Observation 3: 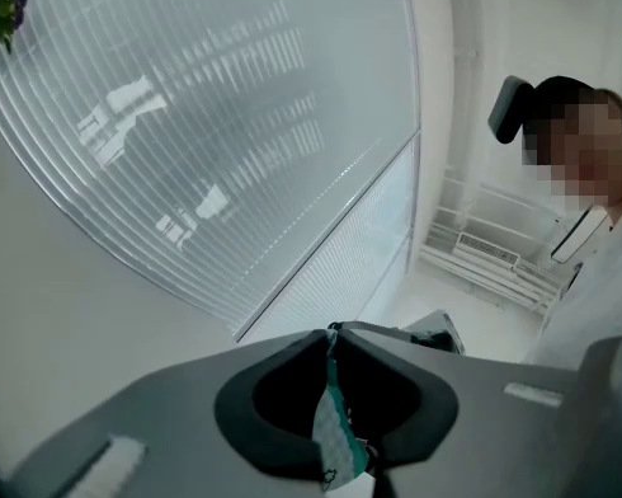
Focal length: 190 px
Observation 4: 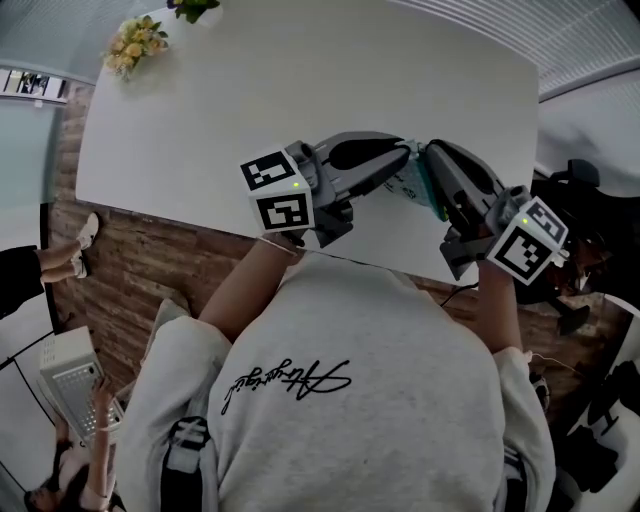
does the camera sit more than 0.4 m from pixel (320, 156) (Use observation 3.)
Yep

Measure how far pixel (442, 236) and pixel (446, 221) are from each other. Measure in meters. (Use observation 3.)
0.3

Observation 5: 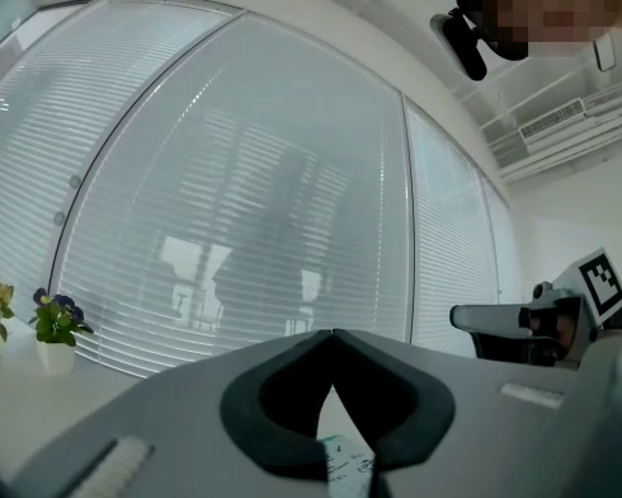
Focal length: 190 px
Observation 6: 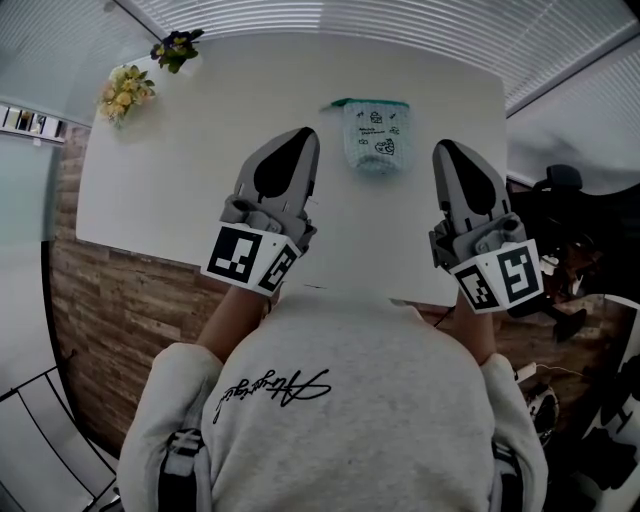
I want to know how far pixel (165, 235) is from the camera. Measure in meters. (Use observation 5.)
0.4

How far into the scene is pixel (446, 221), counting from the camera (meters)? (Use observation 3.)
2.7

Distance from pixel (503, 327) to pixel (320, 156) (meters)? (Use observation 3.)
3.6

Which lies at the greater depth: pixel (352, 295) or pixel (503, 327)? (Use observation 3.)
pixel (503, 327)

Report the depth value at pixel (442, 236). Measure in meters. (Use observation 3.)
2.8

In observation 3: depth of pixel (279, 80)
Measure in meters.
0.4

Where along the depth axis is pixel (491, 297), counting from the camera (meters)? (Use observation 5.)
1.0

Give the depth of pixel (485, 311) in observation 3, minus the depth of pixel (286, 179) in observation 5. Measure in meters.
1.7

